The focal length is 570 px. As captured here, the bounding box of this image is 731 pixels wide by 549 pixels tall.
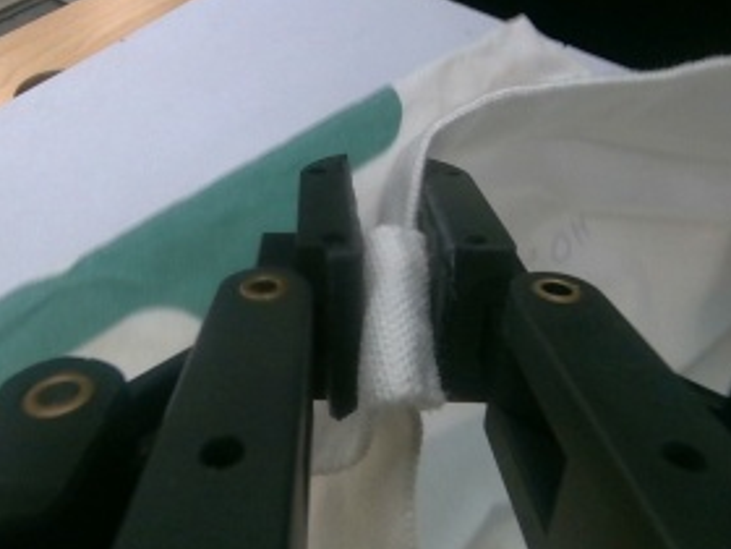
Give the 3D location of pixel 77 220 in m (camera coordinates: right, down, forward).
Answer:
(-0.148, -0.028, 0.283)

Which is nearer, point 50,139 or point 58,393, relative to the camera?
point 58,393

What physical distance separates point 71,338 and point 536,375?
0.228 metres

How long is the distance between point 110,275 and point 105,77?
163 mm

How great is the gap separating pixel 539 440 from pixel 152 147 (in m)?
0.297

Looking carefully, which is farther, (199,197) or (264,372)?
(199,197)

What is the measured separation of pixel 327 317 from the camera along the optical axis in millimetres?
87

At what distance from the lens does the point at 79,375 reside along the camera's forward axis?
65 millimetres

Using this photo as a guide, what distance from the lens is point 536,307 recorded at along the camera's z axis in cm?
7.6

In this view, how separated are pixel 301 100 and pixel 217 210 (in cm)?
10.4

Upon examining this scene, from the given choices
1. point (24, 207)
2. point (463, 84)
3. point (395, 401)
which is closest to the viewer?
point (395, 401)

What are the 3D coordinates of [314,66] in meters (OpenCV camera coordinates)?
(-0.034, -0.139, 0.373)

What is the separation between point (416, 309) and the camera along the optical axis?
9.4 cm

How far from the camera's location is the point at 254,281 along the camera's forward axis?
83 millimetres

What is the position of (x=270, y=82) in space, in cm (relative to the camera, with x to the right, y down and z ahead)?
(-6.2, -12.4, 36.0)

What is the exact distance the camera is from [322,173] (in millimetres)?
112

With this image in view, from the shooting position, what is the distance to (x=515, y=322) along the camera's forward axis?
0.078 metres

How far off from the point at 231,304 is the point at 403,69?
1.095ft

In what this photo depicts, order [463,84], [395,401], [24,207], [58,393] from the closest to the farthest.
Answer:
[58,393] → [395,401] → [24,207] → [463,84]

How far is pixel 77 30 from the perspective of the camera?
0.414 meters

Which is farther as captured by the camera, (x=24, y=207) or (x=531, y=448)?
(x=24, y=207)

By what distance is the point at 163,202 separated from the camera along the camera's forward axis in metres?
0.294

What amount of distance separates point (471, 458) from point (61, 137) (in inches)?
11.04
